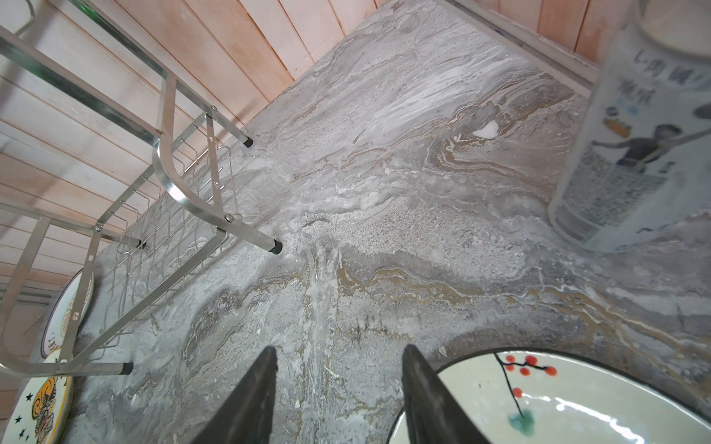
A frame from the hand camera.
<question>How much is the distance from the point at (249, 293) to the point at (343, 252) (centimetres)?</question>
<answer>Roughly 13.8 cm.</answer>
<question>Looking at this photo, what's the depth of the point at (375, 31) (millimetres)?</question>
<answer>Roughly 396 mm.</answer>
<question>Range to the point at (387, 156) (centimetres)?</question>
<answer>Roughly 29.0 cm.</answer>
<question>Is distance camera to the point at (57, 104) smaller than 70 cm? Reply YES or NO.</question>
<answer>YES.</answer>
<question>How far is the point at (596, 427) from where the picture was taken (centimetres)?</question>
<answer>Roughly 13.3 cm.</answer>
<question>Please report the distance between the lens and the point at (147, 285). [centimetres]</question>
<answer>Roughly 45.1 cm.</answer>
